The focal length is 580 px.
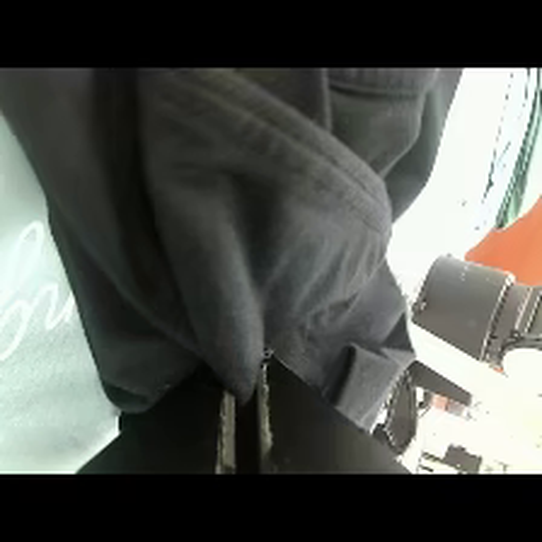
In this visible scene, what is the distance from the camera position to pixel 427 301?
0.585m

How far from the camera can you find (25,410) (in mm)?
177

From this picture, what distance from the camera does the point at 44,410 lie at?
18.4cm

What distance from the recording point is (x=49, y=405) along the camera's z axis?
0.608 feet
